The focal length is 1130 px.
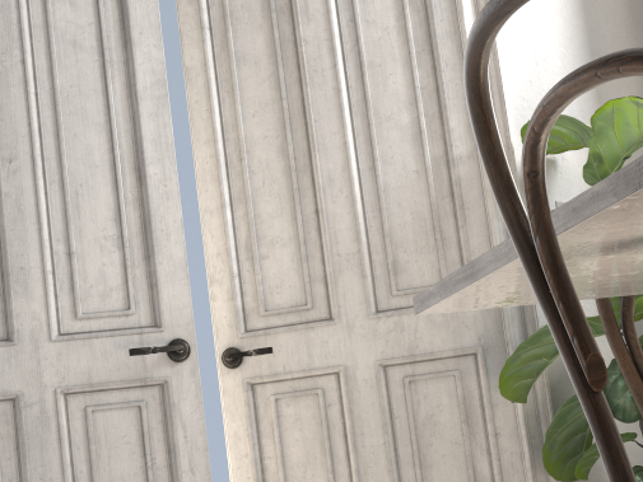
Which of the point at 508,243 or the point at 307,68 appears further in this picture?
the point at 307,68

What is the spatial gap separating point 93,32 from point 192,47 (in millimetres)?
540

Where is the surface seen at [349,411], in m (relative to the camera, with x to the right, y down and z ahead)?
(0.10, 0.61, 4.03)

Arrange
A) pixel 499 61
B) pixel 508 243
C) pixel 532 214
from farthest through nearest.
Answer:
pixel 499 61
pixel 508 243
pixel 532 214

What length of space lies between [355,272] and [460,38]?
92 centimetres

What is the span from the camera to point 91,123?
3875 millimetres

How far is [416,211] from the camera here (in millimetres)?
4141

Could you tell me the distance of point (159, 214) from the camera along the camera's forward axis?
3833 millimetres

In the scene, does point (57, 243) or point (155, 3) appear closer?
point (57, 243)

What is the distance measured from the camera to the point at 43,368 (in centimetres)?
363

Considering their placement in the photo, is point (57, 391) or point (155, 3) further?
point (155, 3)

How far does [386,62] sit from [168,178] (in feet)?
3.15

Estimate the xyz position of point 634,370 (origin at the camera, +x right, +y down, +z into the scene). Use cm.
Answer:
(51, 22, 190)

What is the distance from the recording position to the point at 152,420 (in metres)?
3.69

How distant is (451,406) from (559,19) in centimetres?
147

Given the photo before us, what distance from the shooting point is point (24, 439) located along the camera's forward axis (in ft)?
11.7

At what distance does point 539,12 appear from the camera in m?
4.28

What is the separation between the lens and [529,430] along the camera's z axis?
12.8ft

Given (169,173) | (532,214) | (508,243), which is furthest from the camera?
(169,173)

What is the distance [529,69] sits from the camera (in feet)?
13.8

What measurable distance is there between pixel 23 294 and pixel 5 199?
33 centimetres

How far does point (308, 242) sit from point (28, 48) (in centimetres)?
121

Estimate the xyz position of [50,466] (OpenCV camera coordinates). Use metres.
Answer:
(-0.88, 0.73, 3.56)
